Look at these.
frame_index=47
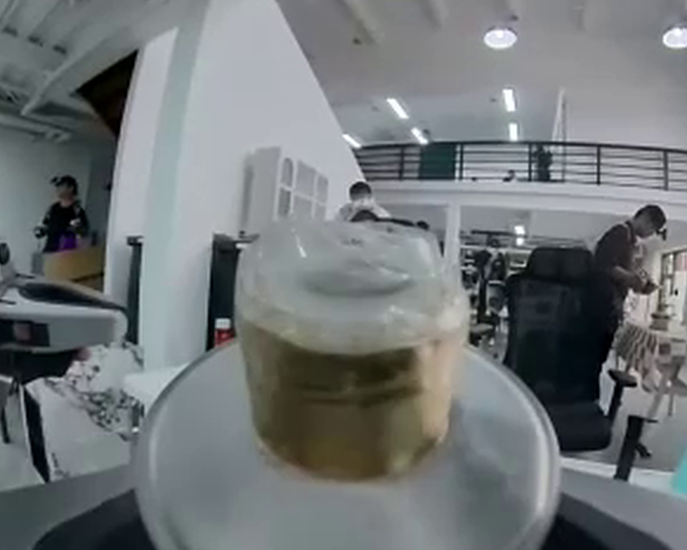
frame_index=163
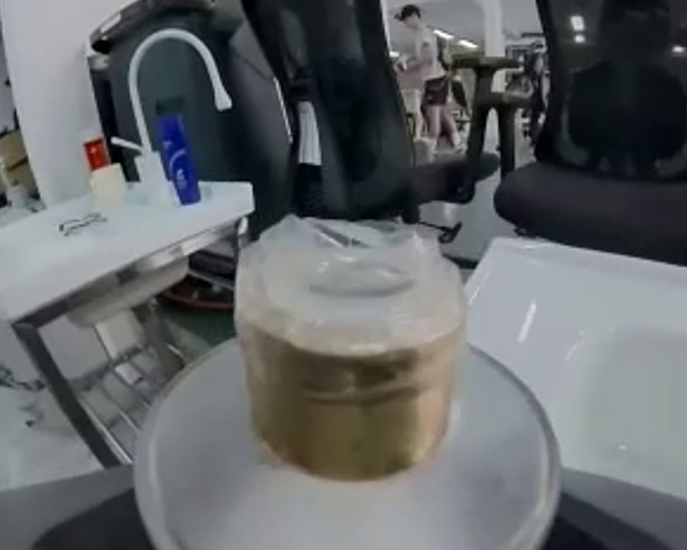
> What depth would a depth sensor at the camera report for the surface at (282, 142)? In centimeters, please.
121 cm
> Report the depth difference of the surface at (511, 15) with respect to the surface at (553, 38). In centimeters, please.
373 cm
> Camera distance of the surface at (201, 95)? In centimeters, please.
94 cm
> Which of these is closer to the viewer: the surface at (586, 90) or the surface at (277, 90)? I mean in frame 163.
The surface at (586, 90)
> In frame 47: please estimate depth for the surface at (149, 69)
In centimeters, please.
213 cm
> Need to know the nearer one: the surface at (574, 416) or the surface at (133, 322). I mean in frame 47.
The surface at (574, 416)
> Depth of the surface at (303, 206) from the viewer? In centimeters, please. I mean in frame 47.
339 cm
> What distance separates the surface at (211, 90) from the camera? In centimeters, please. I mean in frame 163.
95 cm
